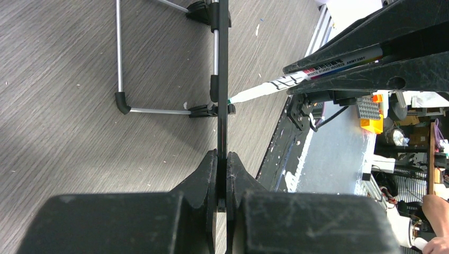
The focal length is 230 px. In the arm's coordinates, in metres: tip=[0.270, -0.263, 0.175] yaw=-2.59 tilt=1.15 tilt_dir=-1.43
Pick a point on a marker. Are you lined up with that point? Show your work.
Marker: pixel (359, 58)
Spot straight below the gripper: (131, 156)
Error right in the image ≈ 0.077 m
Error up in the image ≈ 0.069 m
Image right, in the arm's axes = (cos(yaw), sin(yaw)) = (cos(-2.59), sin(-2.59)) = (-0.852, -0.524)
Image up, in the arm's axes = (-sin(yaw), cos(yaw)) = (0.524, -0.852)
Move = error right × image right + error up × image up = 0.077 × (-0.852, -0.524) + 0.069 × (0.524, -0.852) = (-0.029, -0.099) m
New position = tip + move = (0.270, -0.263) + (-0.029, -0.099) = (0.241, -0.362) m
Length of the move = √((-0.029)² + (-0.099)²) = 0.103 m
Lined up (within 0.02 m)? 0.103 ≥ 0.02, so no
